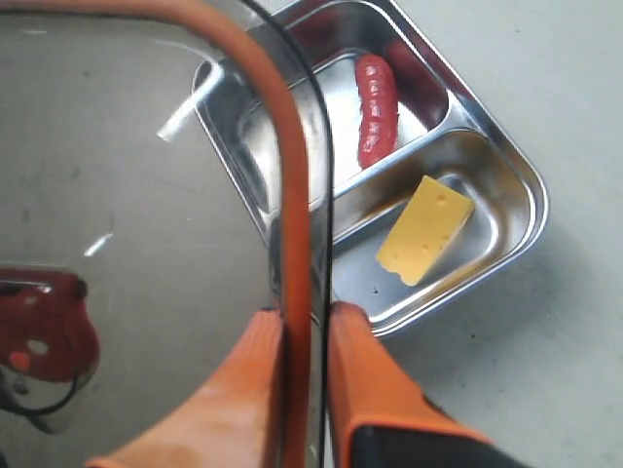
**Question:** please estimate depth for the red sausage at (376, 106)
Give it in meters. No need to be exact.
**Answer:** Approx. 0.34 meters

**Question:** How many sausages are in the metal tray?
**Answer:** There is one sausage in the metal tray.

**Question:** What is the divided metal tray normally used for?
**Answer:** It is normally used for holding or serving different foods separately.

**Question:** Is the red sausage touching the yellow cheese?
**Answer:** No, a divider in the tray separates them.

